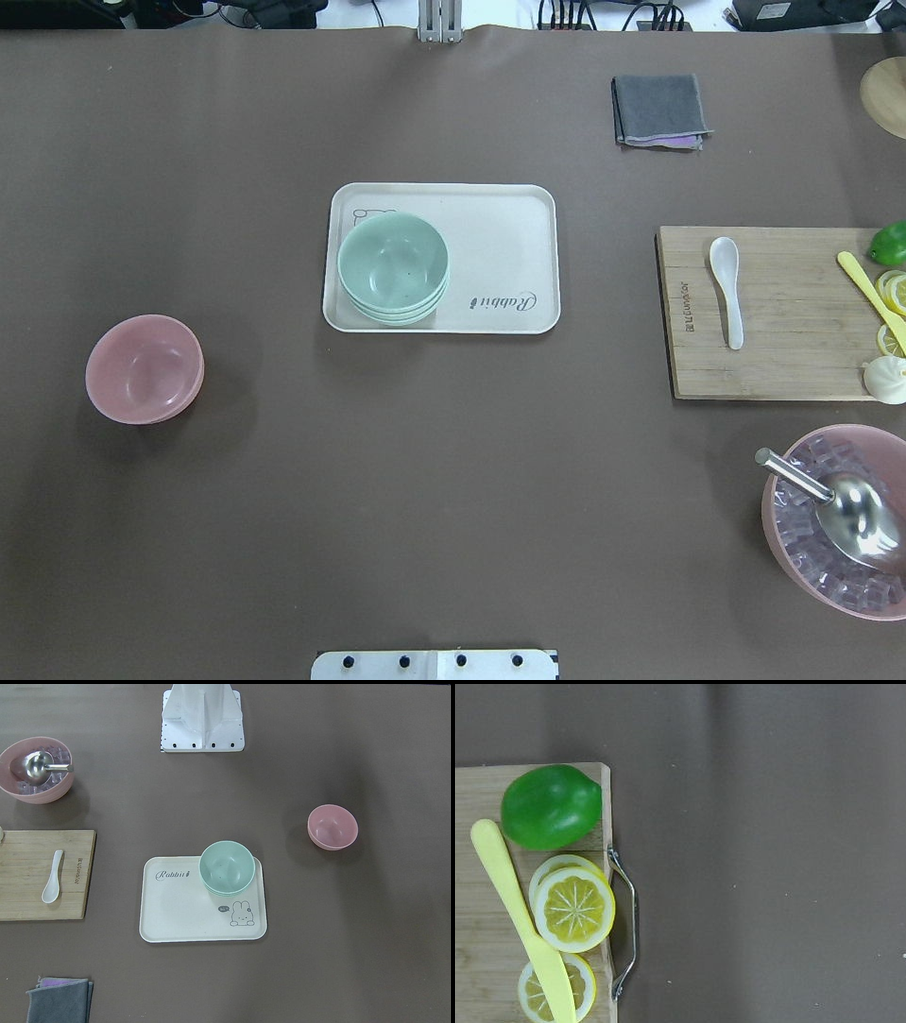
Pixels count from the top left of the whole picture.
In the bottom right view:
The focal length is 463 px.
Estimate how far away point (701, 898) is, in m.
0.351
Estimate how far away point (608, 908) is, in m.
0.323
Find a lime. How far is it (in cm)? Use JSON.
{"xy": [551, 805], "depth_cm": 29.4}
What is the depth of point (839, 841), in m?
0.343
